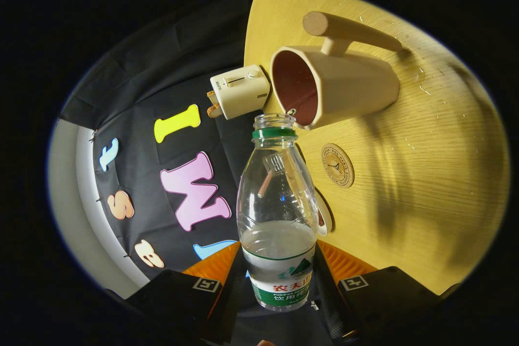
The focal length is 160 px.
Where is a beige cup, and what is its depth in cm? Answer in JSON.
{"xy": [332, 84], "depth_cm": 8.0}
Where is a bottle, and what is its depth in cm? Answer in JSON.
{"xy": [276, 200], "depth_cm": 9.6}
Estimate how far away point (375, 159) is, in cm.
18.9
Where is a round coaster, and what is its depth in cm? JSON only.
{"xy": [337, 162], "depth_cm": 27.9}
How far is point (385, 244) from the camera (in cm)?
21.4
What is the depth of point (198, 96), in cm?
64.7
